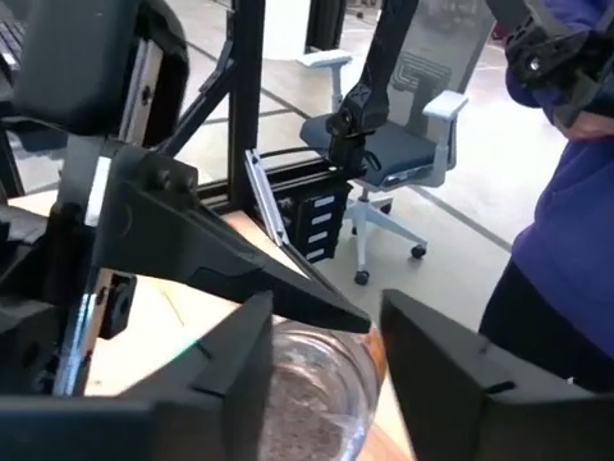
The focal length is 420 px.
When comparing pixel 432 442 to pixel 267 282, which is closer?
pixel 432 442

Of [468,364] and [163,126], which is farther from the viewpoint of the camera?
[163,126]

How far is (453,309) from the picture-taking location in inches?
70.62

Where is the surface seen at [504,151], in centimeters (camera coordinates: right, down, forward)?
(152.4, -60.7, 325.9)

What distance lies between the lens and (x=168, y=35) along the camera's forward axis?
4.99 inches

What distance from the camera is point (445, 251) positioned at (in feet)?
6.941

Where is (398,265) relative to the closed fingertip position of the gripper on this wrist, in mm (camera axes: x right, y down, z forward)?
(421, 146, 1856)

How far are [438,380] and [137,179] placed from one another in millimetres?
79

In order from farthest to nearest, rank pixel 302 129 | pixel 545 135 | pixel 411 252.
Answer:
pixel 545 135 → pixel 411 252 → pixel 302 129

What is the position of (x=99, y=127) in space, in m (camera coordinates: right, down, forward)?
(-0.056, -0.028, 0.108)

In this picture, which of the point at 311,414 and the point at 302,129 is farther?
the point at 302,129

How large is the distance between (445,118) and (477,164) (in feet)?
5.764

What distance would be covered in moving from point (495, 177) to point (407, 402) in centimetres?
309.5

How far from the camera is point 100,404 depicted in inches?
1.36

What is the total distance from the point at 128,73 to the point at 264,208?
1.720 ft

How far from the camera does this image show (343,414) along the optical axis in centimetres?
9.4

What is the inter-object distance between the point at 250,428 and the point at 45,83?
0.090m

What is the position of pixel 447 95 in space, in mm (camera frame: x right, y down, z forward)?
(509, -492, 1533)

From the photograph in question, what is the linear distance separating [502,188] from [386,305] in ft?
9.684

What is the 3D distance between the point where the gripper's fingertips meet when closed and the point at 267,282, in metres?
0.018

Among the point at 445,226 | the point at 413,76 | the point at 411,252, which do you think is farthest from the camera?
the point at 445,226

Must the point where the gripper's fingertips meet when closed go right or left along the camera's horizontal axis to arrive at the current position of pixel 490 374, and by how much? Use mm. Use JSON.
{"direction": "right", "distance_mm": 23}

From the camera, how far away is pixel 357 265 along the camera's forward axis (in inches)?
75.04

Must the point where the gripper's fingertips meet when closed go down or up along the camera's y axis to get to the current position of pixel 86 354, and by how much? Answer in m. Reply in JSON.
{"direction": "down", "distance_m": 0.018}

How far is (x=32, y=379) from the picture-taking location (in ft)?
0.355

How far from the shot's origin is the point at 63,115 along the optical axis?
101 millimetres

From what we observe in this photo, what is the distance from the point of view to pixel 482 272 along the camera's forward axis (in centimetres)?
202.6
